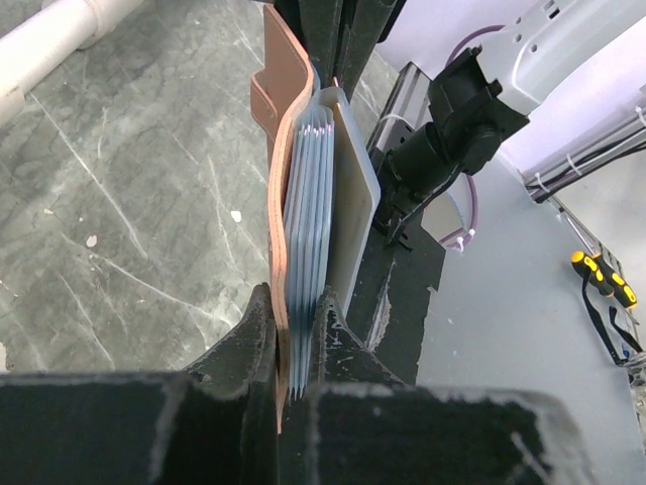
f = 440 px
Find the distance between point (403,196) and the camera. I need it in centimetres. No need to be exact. The range from the camera to point (403,196) is 46 centimetres.
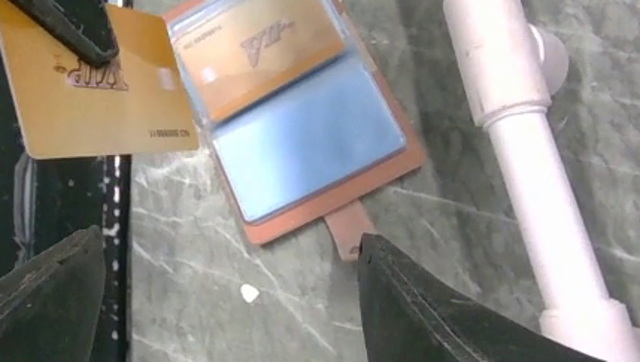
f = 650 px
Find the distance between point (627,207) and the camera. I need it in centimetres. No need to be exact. The range from the camera to point (627,207) is 33 centimetres.
